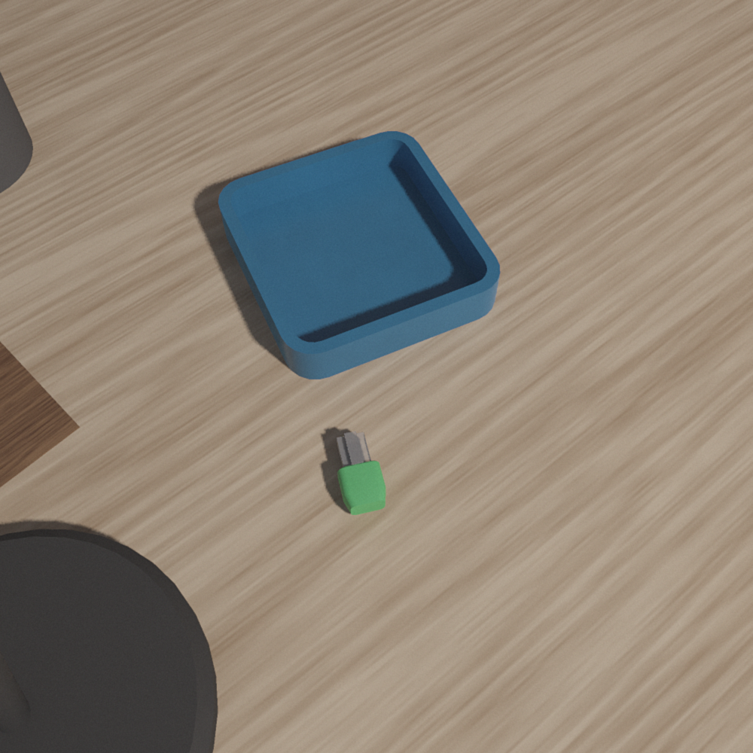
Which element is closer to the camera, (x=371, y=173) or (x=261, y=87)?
(x=371, y=173)

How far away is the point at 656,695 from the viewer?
31.2cm

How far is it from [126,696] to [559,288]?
0.846ft

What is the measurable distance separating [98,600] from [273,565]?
6.7cm

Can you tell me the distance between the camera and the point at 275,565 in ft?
1.11

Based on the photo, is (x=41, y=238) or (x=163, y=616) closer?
(x=163, y=616)

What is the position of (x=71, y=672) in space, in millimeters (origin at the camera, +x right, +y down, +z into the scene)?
(-107, 104, 300)

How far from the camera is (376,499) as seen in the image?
34.2 centimetres

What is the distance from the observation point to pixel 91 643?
306 millimetres

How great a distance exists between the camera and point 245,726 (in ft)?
1.01

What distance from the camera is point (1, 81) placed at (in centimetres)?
42.1

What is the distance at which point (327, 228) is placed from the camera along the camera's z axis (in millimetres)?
426

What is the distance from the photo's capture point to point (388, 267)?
1.353 ft

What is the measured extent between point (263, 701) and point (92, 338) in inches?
7.22

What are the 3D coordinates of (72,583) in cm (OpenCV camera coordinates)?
(-11.3, 7.7, 31.7)

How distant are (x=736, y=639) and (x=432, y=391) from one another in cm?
15.5

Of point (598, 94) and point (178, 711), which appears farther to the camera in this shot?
point (598, 94)

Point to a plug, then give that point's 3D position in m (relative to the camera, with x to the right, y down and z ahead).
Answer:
(360, 475), at (-0.007, 0.040, 0.346)
